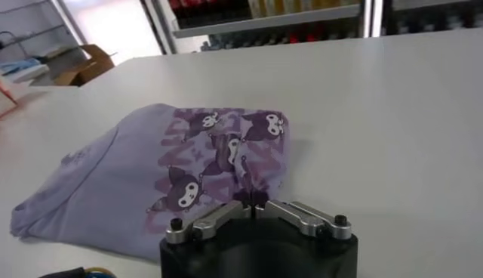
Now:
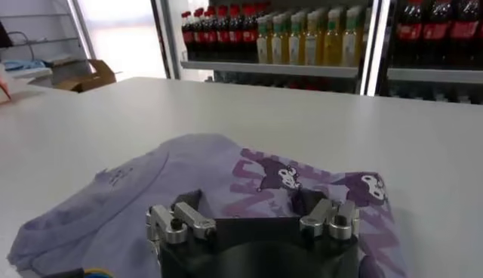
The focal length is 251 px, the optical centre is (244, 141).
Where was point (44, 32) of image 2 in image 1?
[29, 25]
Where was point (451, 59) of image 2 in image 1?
out of view
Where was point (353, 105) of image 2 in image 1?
[355, 51]
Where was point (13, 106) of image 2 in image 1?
[22, 110]
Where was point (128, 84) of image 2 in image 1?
[126, 67]
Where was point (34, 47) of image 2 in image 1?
[24, 44]
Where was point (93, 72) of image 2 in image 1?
[89, 58]
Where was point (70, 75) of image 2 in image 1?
[67, 66]
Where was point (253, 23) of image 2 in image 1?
out of view
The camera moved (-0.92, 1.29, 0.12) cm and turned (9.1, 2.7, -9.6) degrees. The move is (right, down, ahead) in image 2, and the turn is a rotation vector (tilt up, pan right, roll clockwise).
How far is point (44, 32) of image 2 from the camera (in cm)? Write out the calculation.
In image 1: (29, 25)
Lens distortion: small
Without the rotation = (29, 25) rotated by (-9.1, -2.7, 9.6) degrees = (43, 34)
Shift in y = 34 − 32 = 2 px, too small to triangulate
Depth by eye ≈ 250.1 cm
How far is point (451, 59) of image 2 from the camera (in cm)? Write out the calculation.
In image 1: out of view, so can't triangulate
Depth by eye ≈ 82.1 cm
